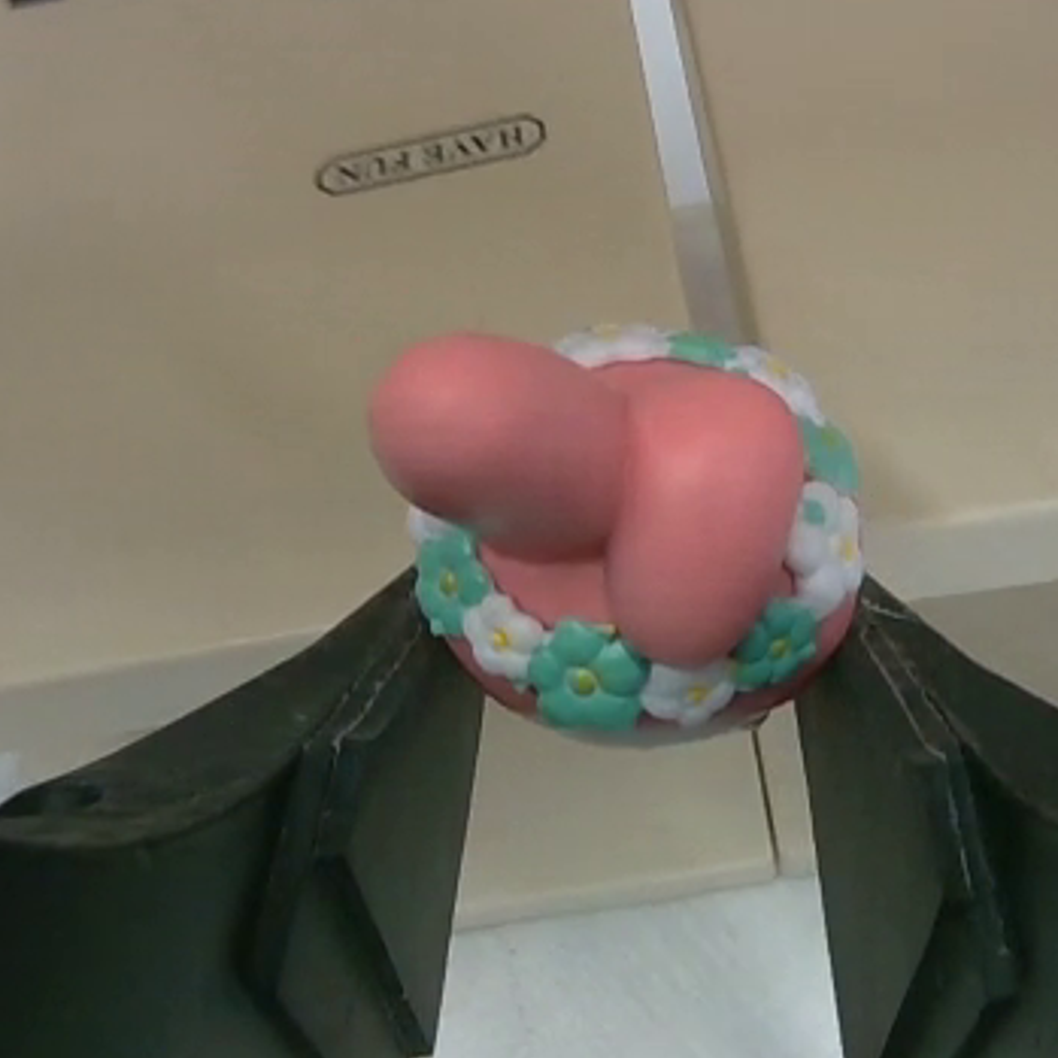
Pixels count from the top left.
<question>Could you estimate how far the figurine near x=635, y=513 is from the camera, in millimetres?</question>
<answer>About 95 millimetres.</answer>
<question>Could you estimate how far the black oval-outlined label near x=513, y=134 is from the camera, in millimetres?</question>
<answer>About 211 millimetres.</answer>
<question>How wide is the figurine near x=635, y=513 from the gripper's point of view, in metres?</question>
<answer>Just about 0.040 metres.</answer>
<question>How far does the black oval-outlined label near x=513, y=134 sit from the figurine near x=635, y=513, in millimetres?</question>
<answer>Around 130 millimetres.</answer>
